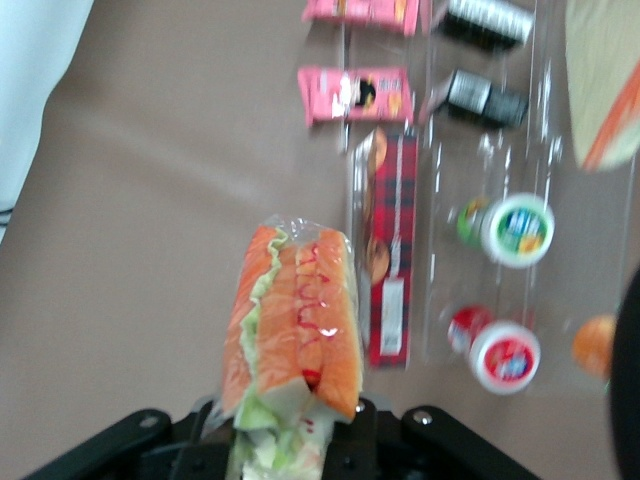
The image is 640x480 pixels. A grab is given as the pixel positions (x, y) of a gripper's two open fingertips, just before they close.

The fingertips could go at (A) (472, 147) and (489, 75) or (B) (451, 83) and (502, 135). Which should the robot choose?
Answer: A

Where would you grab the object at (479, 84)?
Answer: [[459, 144], [486, 70]]

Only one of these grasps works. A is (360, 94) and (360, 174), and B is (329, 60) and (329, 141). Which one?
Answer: B

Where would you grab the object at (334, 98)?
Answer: [[355, 68], [356, 133]]

